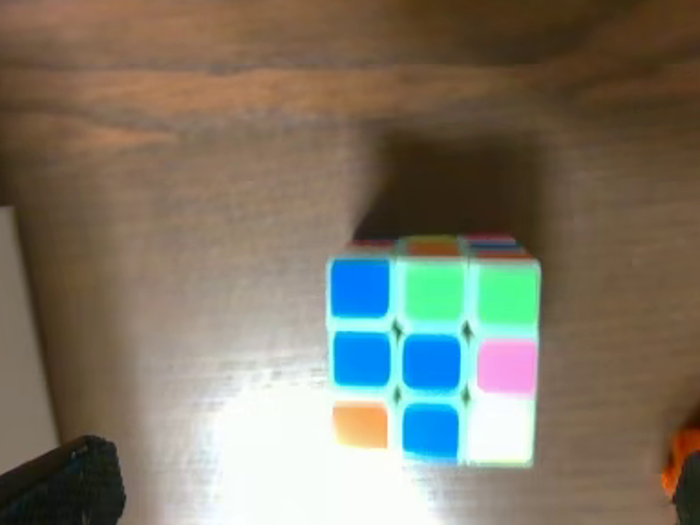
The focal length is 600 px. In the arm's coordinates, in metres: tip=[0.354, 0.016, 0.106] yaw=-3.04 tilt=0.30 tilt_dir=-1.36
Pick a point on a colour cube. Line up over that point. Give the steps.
Colour cube: at (432, 297)
Where the gripper would land: (402, 375)
Error right in the image ≈ 0.008 m
Error up in the image ≈ 0.021 m
Image right, in the arm's axes = (cos(yaw), sin(yaw)) = (cos(-3.04), sin(-3.04)) = (-0.995, -0.101)
Image up, in the arm's axes = (-sin(yaw), cos(yaw)) = (0.101, -0.995)
Move = error right × image right + error up × image up = 0.008 × (-0.995, -0.101) + 0.021 × (0.101, -0.995) = (-0.006, -0.022) m
Target = tip + move = (0.354, 0.016) + (-0.006, -0.022) = (0.348, -0.006) m
Distance to move = √((-0.006)² + (-0.022)²) = 0.023 m
Lined up before moving (within 0.02 m)? 0.023 ≥ 0.02, so no
